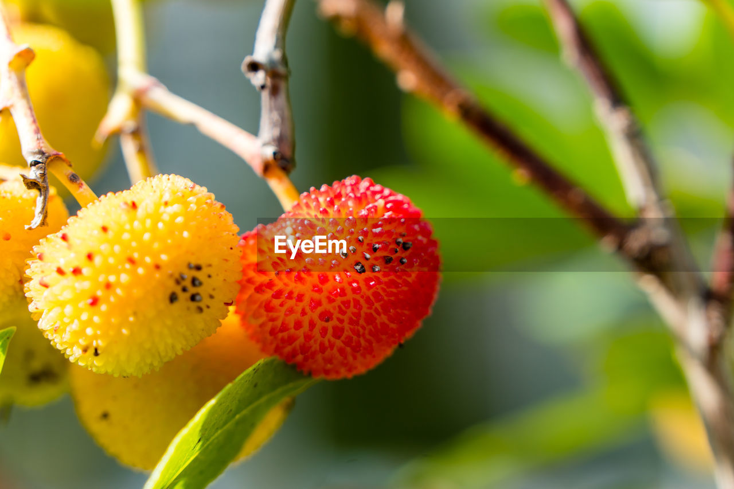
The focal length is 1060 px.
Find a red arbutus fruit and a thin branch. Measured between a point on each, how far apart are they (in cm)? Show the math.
Red arbutus fruit: pixel (338, 277), depth ≈ 9.7 cm
Thin branch: pixel (211, 129), depth ≈ 10.6 cm
Offset across the image ≈ 1.9 cm
Depth offset = 10.6 - 9.7 = 0.9 cm
Total distance = √(offset across the image² + depth offset²) = √(1.9² + 0.9²) = 2.1 cm
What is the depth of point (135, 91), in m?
0.121
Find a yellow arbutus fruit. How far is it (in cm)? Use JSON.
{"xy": [168, 399], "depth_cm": 10.5}
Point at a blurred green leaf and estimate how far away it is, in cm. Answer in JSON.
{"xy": [523, 442], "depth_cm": 21.1}
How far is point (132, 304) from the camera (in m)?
0.090
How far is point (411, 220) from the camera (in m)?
0.100
